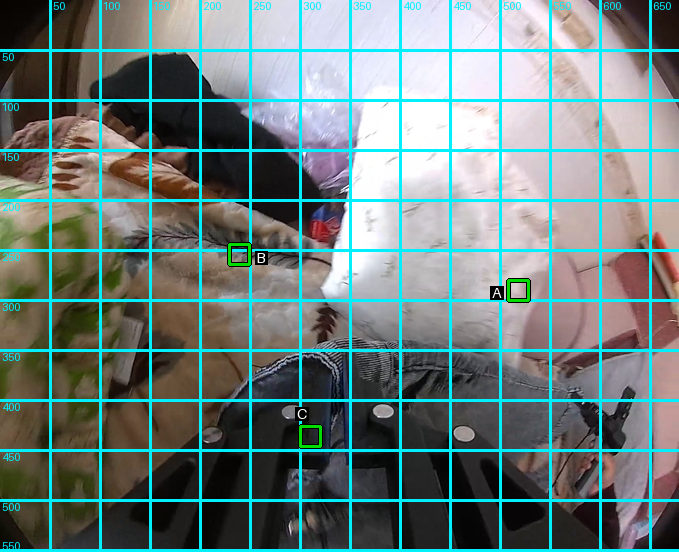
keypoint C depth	7.0 cm
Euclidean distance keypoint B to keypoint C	23.7 cm
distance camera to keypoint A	33.4 cm
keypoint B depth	26.9 cm
